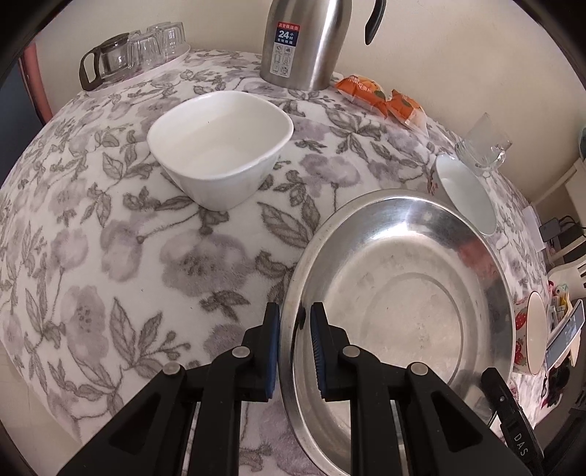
1. Find the distance between the small white bowl at pixel 465,194 and the flowered tablecloth at pixel 110,256.
0.406 m
2. is the wide steel dish at pixel 403,293 further away than 0.07 m from cam
yes
3. Which is nearer in depth, the flowered tablecloth at pixel 110,256 or the white square bowl at pixel 220,147?
the flowered tablecloth
4. How far from the camera would you say the small white bowl at pixel 465,194 is?
0.225 m
5. If I drew a straight line from the white square bowl at pixel 220,147 to the spot at pixel 189,298, how long would it be?
0.159 m
6. What's the camera depth reading for the spot at pixel 316,155?
0.236 m
